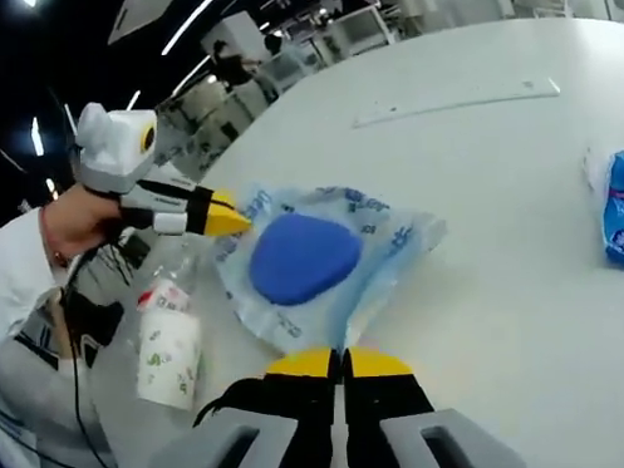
The vector from the surface at (214, 182) to the surface at (168, 44) has a length of five hundred forty-five centimetres.
The photo places the surface at (504, 387) at a depth of nine centimetres.
Going straight from the surface at (244, 143) to the surface at (504, 387) covers sixty-nine centimetres.
The distance separating the surface at (236, 85) and the surface at (490, 33) is roughly three hundred forty-one centimetres.
The photo places the surface at (167, 223) at a depth of twenty-one centimetres.
Looking through the camera, the surface at (168, 44) is about three hundred sixty-six centimetres away.
The surface at (244, 143) has a depth from the camera of sixty-five centimetres.
